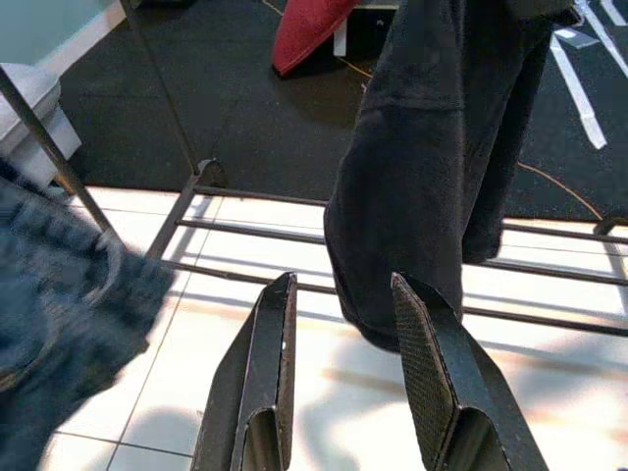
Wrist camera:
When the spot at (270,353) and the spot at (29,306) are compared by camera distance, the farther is the spot at (29,306).
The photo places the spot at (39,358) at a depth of 23.6 centimetres.
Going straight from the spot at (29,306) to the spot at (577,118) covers 143.7 centimetres.
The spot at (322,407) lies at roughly 71.9 centimetres from the camera.
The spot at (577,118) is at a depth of 122.1 centimetres.
